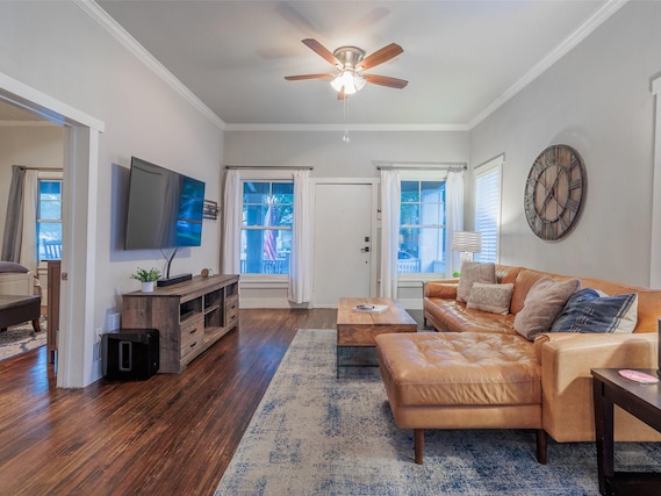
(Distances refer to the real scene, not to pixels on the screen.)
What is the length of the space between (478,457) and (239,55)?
370cm

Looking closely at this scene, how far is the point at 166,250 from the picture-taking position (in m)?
3.66

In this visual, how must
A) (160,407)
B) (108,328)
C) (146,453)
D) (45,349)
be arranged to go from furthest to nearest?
(45,349)
(108,328)
(160,407)
(146,453)

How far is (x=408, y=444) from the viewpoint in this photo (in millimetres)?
1768

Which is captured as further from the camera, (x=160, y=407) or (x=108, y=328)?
(x=108, y=328)

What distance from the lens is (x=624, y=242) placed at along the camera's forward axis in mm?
2231

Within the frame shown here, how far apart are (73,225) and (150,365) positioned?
1.23 metres

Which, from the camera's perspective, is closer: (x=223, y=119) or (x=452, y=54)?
(x=452, y=54)

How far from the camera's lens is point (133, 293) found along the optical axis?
2.78m

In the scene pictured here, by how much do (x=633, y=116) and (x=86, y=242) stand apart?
4040 mm

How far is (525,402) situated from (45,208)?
21.0 ft

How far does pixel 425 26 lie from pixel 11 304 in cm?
490

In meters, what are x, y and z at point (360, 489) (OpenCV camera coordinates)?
(0.14, 1.08, 1.44)

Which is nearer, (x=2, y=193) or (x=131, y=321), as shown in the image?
(x=131, y=321)

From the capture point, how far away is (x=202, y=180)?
4.55 meters

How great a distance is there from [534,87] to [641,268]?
7.16 feet

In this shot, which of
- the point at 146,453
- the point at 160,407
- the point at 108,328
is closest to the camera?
the point at 146,453

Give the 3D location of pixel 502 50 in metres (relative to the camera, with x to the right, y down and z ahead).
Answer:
(1.61, -1.85, 2.99)

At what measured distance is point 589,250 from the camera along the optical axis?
2.57m

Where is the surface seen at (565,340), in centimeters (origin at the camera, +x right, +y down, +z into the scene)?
(114, 45, 155)

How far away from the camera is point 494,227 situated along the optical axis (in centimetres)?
431

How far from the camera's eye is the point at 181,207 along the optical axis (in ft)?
11.8

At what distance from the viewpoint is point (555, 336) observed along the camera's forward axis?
162 cm
